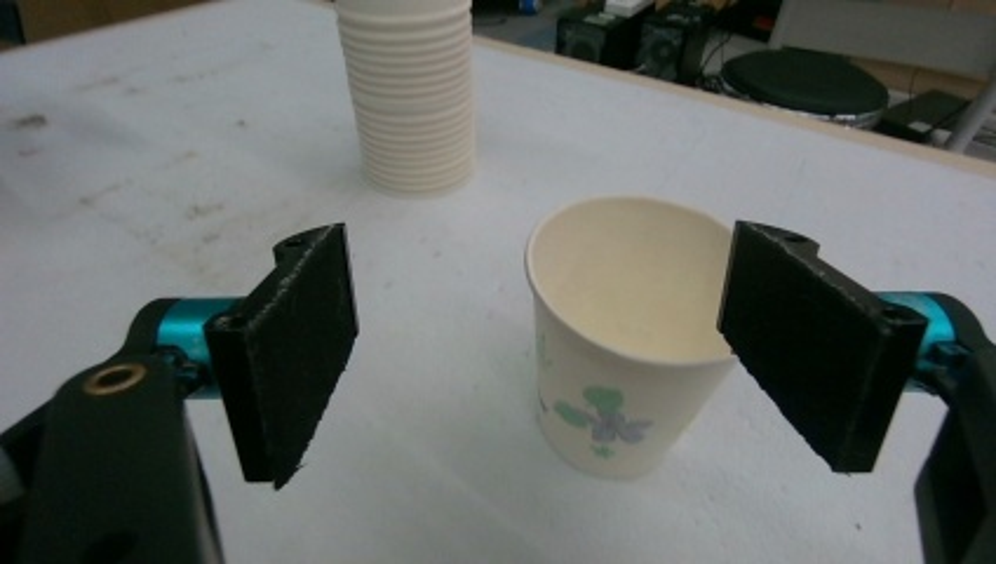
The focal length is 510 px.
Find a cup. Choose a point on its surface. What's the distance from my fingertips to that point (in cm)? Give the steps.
Where the fingertips would meet: pixel (538, 311), depth ~ 11.2 cm
Cup: pixel (628, 252), depth ~ 18.3 cm
Forward = object depth - fingertip depth = 18.3 - 11.2 = 7.1 cm
Right of the fingertips ~ 3.8 cm
Down from the fingertips ~ -1.7 cm
Total distance = sqrt(forward**2 + right**2 + down**2) = sqrt(7.1**2 + 3.8**2 + (-1.7)**2) = 8.2 cm
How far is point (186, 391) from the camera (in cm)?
7.2
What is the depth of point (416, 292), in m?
0.252
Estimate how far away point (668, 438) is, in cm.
16.3
